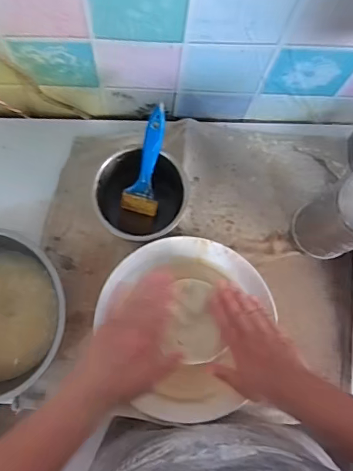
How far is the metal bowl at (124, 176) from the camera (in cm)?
56.4
